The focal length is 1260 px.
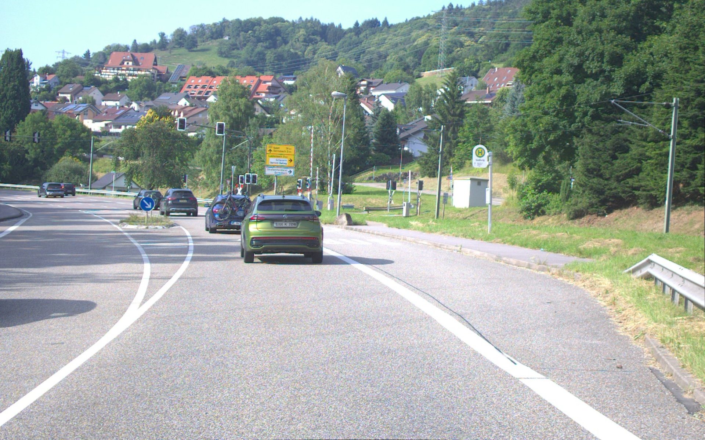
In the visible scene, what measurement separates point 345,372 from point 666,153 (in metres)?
65.4

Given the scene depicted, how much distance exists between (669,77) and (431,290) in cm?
6094

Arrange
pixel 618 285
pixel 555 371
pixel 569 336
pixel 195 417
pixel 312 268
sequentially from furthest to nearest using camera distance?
pixel 312 268 → pixel 618 285 → pixel 569 336 → pixel 555 371 → pixel 195 417

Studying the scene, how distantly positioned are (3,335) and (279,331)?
3022mm

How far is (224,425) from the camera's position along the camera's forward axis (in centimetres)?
838

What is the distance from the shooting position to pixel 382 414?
29.2ft

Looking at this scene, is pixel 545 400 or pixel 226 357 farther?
pixel 226 357

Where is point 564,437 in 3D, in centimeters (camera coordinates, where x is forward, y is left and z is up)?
(813, -139, -142)

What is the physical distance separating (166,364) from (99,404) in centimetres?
217

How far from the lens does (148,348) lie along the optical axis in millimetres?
12460

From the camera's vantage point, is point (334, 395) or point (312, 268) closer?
point (334, 395)

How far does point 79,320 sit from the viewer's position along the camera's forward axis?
15.2 m

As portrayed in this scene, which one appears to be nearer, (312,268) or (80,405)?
(80,405)

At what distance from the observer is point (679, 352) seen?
11975 mm

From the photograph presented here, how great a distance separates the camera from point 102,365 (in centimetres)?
1127

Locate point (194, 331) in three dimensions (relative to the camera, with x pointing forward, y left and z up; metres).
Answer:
(14.11, 1.74, -1.30)

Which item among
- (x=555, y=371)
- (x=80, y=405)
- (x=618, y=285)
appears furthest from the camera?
(x=618, y=285)

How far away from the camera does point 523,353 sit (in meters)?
12.6

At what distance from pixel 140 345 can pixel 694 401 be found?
5.76 m

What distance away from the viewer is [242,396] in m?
9.62

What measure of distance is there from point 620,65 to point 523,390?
71266 millimetres

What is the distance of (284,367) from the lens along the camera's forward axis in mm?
11217

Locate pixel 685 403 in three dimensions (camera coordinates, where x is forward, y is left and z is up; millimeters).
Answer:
(9485, -2529, -1411)
